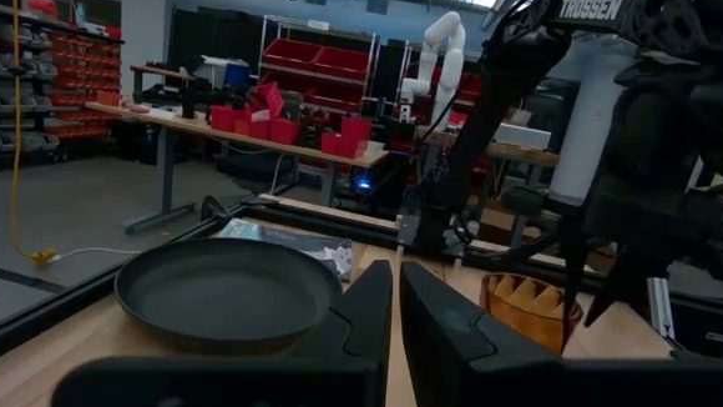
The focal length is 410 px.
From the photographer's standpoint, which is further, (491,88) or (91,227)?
(91,227)

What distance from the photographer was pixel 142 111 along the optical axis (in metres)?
2.646

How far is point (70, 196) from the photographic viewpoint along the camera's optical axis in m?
3.207

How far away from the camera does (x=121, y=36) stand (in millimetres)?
4580

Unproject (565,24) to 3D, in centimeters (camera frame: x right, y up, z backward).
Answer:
(22.1, 19.3, -43.6)

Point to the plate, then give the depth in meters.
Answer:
[223, 291], 0.497 meters

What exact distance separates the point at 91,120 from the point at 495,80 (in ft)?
16.017

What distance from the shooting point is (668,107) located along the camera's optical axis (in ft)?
0.938

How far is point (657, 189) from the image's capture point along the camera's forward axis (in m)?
0.293

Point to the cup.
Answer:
(530, 312)

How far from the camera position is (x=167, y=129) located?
2900mm

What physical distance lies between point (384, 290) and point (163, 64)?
18.079 ft

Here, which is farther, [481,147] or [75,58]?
[75,58]

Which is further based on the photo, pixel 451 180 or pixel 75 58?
pixel 75 58

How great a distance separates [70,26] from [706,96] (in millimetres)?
4960

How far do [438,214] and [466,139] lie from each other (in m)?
0.158

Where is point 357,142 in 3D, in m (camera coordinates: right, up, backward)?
(-0.024, 0.360, -2.431)

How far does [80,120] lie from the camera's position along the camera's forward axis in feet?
13.668

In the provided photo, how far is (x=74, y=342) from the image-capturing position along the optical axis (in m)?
0.363
